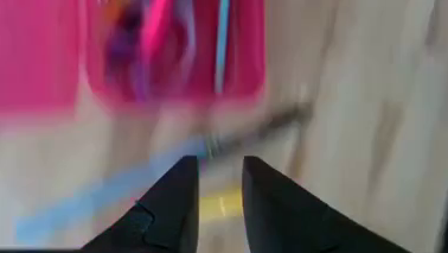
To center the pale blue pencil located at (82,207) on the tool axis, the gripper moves 4 inches left and 5 inches down.
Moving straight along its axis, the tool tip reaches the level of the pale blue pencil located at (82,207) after 6 inches.
